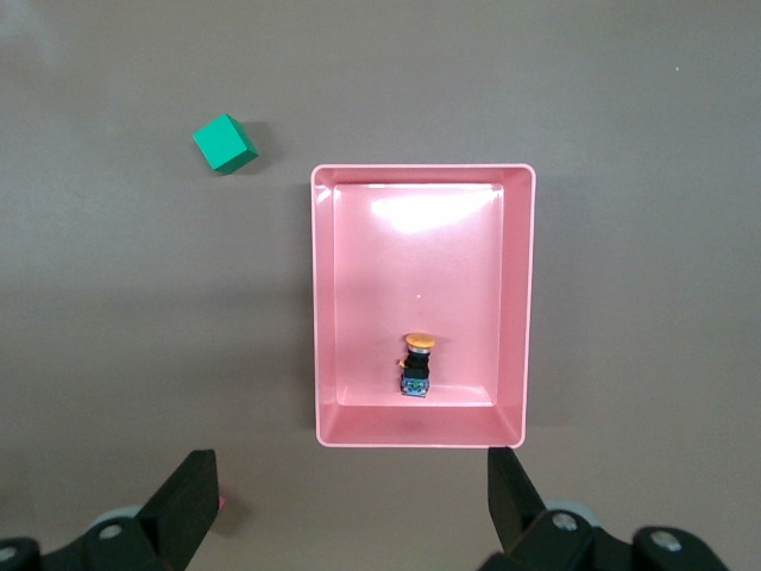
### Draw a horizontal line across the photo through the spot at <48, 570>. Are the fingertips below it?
No.

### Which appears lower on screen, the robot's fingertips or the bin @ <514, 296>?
In the photo, the robot's fingertips appear lower than the bin @ <514, 296>.

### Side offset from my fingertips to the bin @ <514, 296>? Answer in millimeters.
Approximately 170 millimeters right.

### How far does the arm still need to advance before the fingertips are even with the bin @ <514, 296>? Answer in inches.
15.2 inches from the fingertips.

